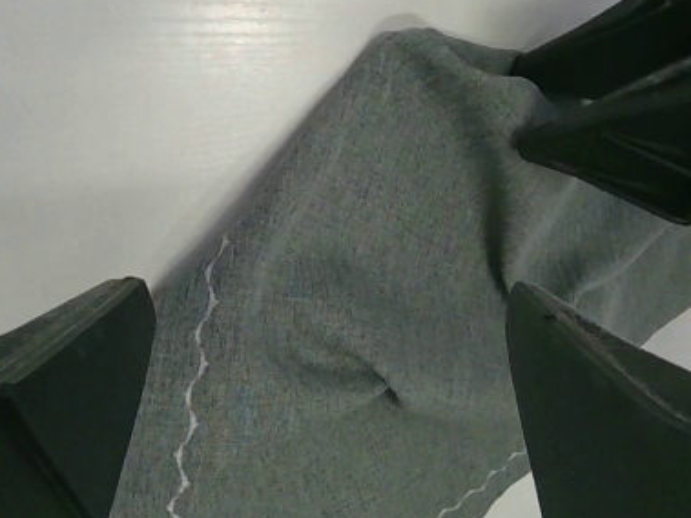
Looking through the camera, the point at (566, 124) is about 31 centimeters away.
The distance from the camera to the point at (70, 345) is 11 centimeters.
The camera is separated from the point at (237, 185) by 27 centimeters.
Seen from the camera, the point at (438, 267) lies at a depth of 36 centimeters.
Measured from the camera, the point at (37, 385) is 10 centimeters away.
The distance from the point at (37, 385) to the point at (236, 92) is 18 centimeters.
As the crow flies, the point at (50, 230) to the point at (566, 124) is 21 centimeters.
